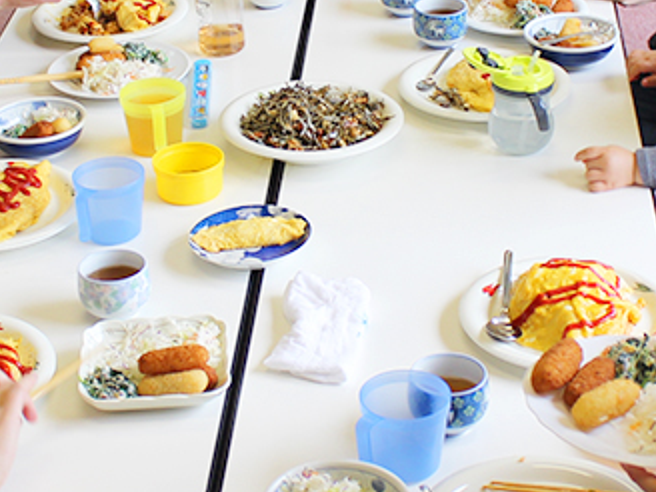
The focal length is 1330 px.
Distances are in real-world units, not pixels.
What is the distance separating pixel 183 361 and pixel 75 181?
0.39m

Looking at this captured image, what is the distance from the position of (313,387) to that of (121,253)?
0.29m

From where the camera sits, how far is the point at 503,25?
7.09ft

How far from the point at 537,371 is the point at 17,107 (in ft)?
3.12

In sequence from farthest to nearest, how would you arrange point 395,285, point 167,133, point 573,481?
1. point 167,133
2. point 395,285
3. point 573,481

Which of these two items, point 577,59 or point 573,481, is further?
point 577,59

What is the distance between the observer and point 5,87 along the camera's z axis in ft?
6.71

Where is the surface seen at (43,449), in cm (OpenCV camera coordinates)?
(-28, 20, 132)

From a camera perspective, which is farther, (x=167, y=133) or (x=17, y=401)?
(x=167, y=133)

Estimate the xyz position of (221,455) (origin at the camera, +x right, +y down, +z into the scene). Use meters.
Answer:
(-0.11, 0.20, 1.32)

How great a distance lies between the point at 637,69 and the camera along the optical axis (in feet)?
7.43

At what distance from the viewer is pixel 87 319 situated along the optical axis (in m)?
1.50

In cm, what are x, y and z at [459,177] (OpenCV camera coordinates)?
(17, -9, 176)

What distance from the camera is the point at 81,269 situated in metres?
1.50

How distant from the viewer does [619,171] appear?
1.71m

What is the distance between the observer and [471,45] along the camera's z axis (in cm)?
212

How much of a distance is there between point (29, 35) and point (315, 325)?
105 centimetres

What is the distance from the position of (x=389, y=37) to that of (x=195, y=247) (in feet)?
2.41

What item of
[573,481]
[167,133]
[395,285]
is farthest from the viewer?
[167,133]

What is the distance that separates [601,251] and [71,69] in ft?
3.06

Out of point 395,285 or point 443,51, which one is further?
point 443,51

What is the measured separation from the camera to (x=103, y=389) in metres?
1.36

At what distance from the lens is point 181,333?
143cm
